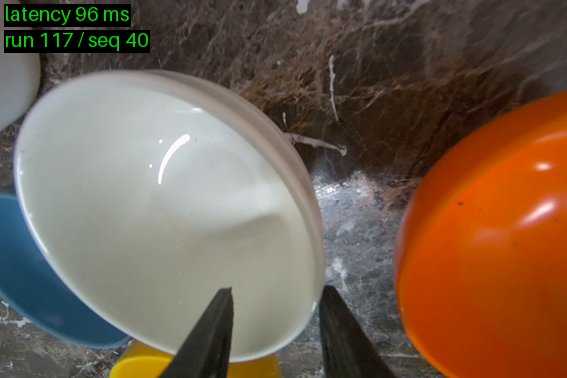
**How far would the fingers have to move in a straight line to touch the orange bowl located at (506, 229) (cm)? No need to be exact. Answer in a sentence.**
The orange bowl located at (506, 229) is located 11 cm from the end effector's fingertips.

